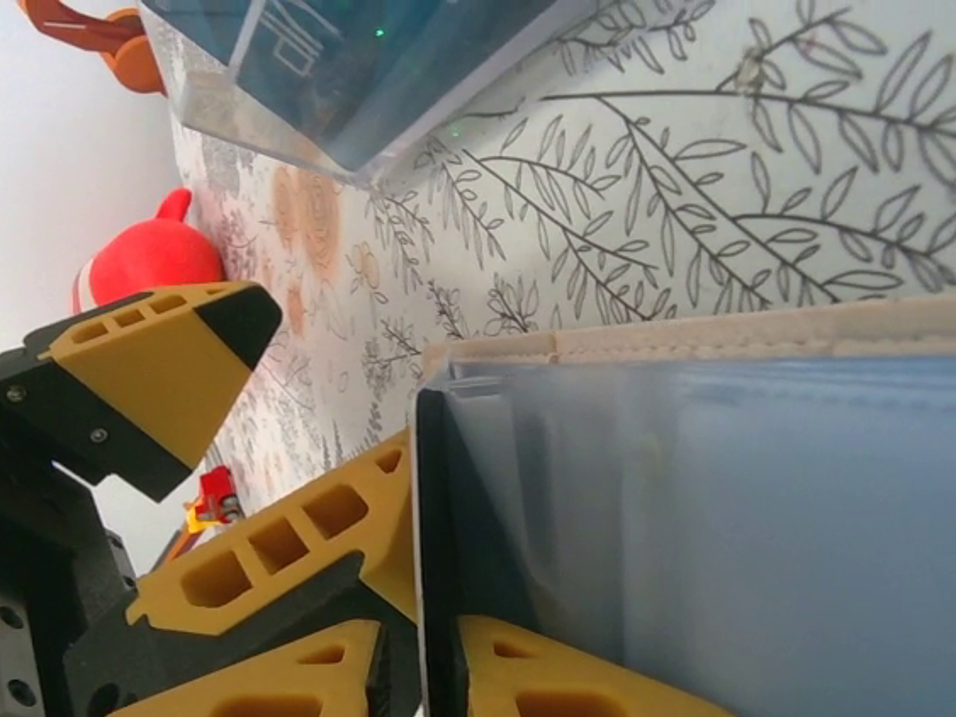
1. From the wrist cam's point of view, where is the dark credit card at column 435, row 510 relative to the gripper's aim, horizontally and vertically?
Right by 3 mm, then up by 6 mm.
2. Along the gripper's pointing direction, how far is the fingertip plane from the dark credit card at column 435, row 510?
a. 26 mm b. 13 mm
a
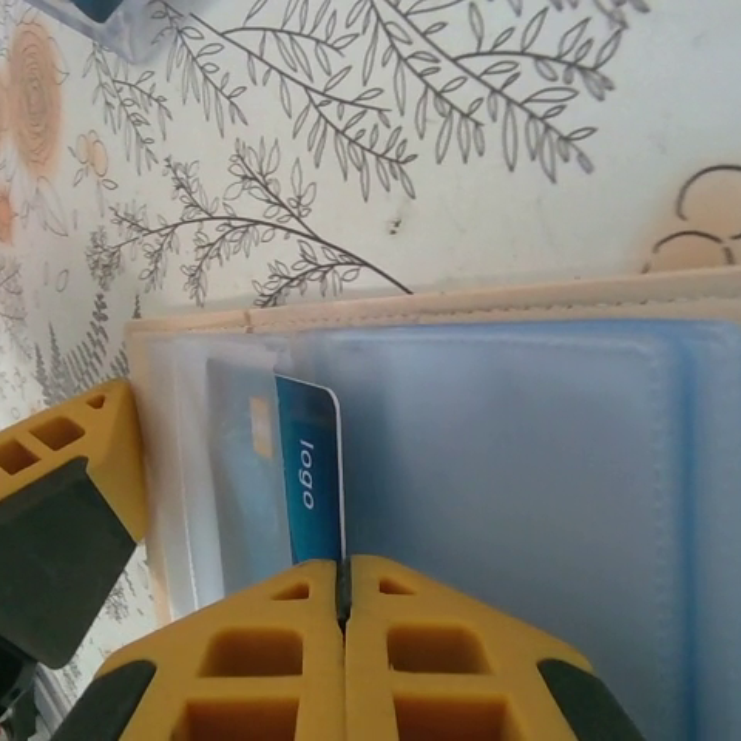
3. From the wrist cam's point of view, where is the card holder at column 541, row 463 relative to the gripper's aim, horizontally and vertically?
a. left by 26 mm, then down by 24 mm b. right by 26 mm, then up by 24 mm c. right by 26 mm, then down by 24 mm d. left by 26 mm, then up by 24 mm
b
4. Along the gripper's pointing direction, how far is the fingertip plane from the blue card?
21 mm.
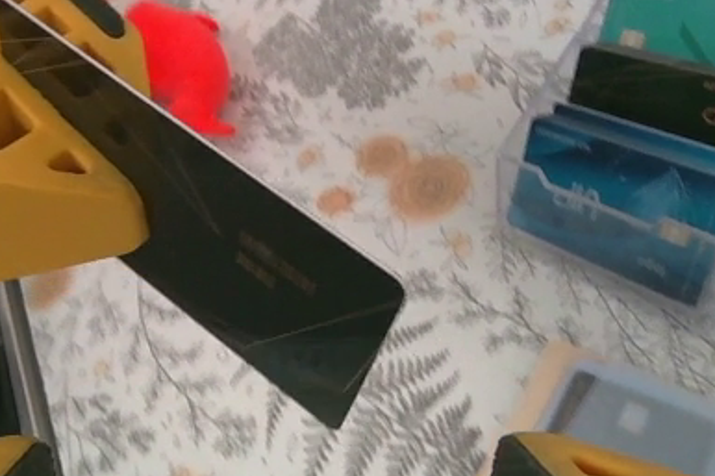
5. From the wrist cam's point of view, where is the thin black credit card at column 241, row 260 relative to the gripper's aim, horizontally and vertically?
Left by 6 mm, then up by 8 mm.
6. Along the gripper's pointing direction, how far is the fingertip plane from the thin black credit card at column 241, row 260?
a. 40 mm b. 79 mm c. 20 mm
a
